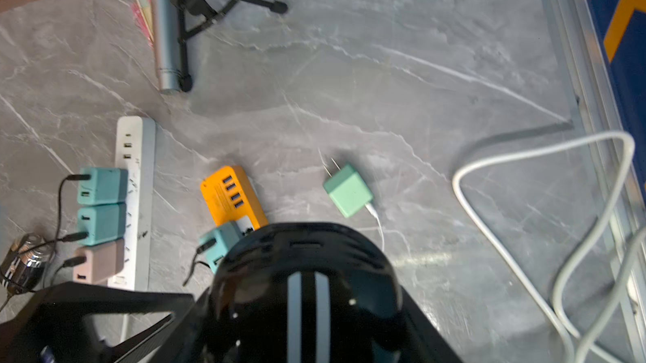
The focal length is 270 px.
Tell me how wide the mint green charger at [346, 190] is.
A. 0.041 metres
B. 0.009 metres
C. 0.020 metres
A
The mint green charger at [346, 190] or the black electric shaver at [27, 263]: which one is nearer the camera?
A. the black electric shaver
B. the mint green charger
B
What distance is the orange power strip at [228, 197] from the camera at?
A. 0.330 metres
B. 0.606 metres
A
